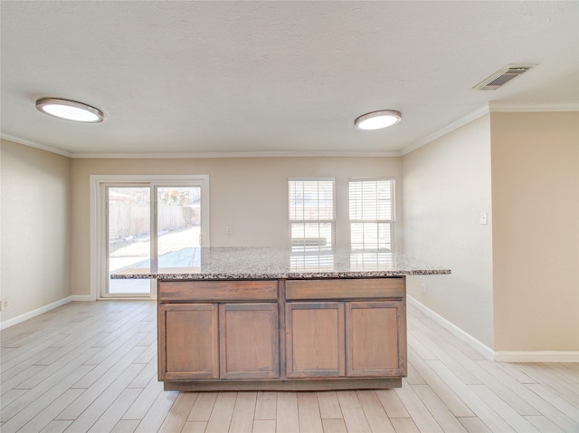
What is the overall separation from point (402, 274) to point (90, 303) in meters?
4.68

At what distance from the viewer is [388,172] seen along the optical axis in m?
4.41

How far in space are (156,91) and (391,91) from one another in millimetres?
1911

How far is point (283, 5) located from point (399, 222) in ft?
12.4

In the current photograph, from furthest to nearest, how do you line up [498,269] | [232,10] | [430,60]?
[498,269] → [430,60] → [232,10]

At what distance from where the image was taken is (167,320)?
2.01 meters

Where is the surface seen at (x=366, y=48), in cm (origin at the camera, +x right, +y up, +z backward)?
(47, 101, -162)

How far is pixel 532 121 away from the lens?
2486 mm

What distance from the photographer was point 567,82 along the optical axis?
6.88 feet

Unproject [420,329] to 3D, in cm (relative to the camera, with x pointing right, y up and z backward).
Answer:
(155, -134, -319)

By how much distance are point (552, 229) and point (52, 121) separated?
5.06 metres

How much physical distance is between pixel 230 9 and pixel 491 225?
271 centimetres

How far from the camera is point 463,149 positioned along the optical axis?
9.47 feet

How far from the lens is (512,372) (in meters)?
2.29

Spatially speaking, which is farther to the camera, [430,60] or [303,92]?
[303,92]

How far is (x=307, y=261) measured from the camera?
7.58ft

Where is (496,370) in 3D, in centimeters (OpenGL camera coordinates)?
(179, -134, -232)

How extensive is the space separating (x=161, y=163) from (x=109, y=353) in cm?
281

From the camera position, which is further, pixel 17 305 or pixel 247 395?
pixel 17 305

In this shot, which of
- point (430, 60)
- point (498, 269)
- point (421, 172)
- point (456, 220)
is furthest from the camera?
point (421, 172)

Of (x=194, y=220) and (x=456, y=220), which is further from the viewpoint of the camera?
(x=194, y=220)

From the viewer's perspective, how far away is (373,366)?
6.64 feet

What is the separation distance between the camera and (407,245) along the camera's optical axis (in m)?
4.25
